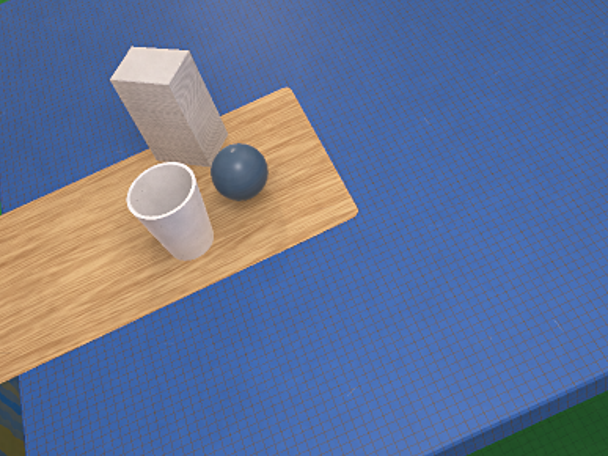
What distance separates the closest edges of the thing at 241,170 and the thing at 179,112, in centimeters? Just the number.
2.9
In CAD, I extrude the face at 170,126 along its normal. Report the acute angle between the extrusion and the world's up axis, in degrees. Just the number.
90
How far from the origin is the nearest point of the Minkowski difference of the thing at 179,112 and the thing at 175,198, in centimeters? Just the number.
5.9
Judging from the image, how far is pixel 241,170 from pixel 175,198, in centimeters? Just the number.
7.1
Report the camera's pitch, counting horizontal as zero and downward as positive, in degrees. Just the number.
51
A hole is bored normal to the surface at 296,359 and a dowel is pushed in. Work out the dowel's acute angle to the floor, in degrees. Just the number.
90
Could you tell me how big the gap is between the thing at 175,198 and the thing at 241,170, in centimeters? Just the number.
2.1
